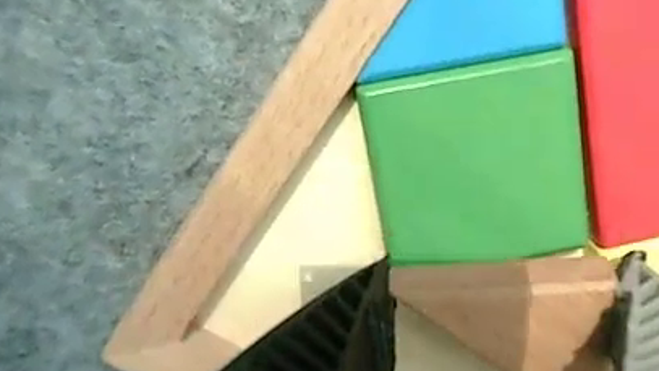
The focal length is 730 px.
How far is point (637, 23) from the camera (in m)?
0.119
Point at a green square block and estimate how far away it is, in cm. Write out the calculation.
Position in the image: (475, 146)
Endpoints: (374, 184), (581, 146)
Size in pixels = sqrt((581 - 374)^2 + (184 - 146)^2) = 210 px
Physical size ≈ 3.5 cm
Depth = focal length * physical size / size in pixels = 730 * 3.5 / 210 = 12.2 cm
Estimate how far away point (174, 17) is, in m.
0.116
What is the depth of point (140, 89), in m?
0.119
